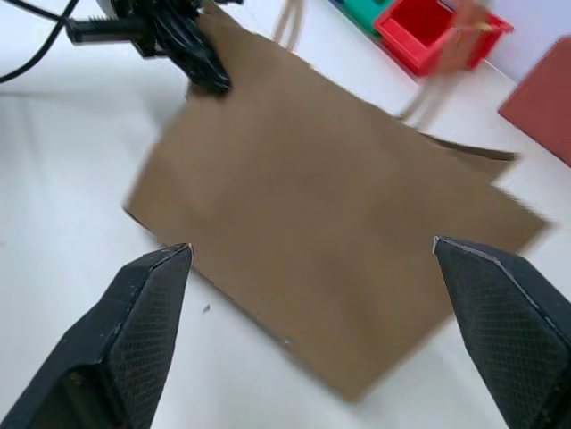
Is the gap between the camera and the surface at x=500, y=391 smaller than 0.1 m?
Yes
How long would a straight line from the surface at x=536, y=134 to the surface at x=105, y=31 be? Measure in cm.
Approximately 57.6 cm.
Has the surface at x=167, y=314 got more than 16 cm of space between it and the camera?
No
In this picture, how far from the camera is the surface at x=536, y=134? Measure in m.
It's about 0.519 m away.
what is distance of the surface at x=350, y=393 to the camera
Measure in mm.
210 mm.
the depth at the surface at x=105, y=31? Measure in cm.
The depth is 22.8 cm.
